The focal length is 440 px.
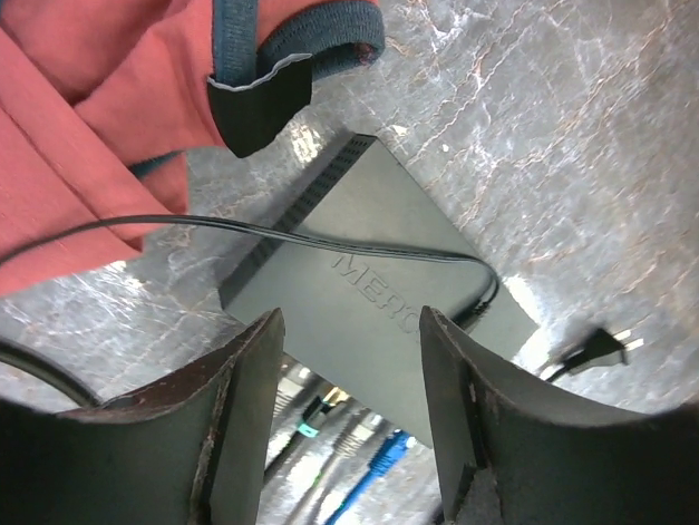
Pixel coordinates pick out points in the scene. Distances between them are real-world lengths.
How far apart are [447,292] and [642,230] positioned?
0.184m

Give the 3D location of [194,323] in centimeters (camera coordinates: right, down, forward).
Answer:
(-7.4, 2.9, 20.9)

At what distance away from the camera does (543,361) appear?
1.029ft

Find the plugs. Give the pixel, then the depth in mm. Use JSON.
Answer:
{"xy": [317, 412], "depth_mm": 236}

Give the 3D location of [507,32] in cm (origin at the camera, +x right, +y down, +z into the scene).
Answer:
(8.1, -11.8, 22.2)

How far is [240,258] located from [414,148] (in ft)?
0.337

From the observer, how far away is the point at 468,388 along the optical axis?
89mm

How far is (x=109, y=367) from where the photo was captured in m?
0.200

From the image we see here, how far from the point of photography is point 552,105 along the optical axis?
0.807ft

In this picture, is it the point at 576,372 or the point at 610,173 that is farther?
the point at 576,372

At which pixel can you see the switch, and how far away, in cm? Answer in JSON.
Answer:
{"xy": [360, 262], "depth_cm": 20.3}

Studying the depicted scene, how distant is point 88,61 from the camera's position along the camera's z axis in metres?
0.146

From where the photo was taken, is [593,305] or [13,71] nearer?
[13,71]

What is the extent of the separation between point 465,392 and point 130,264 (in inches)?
6.19

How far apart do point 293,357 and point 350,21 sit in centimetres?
14.6

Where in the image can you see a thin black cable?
(326, 244)

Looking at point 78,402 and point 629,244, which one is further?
point 629,244

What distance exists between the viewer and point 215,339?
0.215m

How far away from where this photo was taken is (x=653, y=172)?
0.295 m

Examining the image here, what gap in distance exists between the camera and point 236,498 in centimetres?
9.3
